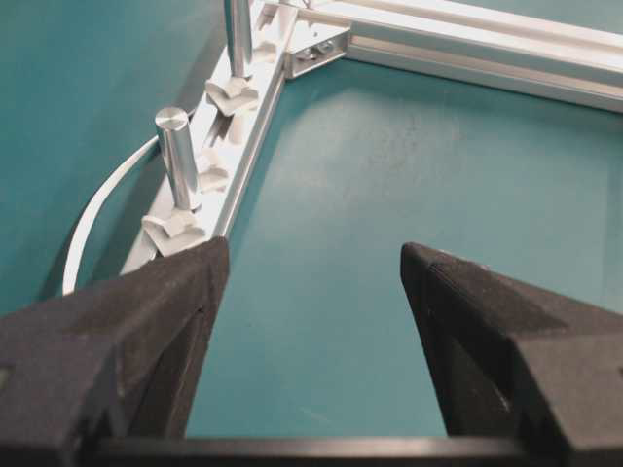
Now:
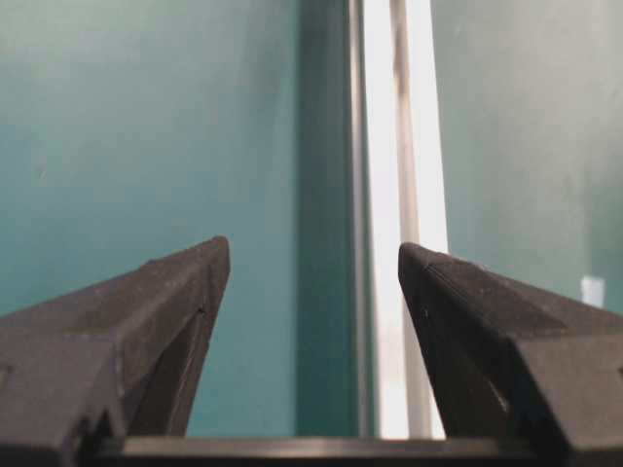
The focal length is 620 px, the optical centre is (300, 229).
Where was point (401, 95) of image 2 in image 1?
out of view
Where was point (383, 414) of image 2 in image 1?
out of view
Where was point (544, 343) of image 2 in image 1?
on the gripper
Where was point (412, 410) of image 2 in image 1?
out of view
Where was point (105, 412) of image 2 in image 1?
on the gripper
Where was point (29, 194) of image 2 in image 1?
hidden
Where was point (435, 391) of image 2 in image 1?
on the gripper
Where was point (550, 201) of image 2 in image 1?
out of view
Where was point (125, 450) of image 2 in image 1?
on the gripper
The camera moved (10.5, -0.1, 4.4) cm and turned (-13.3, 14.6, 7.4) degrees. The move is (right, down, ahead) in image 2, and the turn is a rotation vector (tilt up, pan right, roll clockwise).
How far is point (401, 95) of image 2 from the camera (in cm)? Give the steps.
In image 1: out of view, so can't triangulate
Depth by eye: about 24.7 cm
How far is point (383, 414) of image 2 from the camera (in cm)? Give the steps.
In image 1: out of view, so can't triangulate
Depth by eye: about 20.8 cm
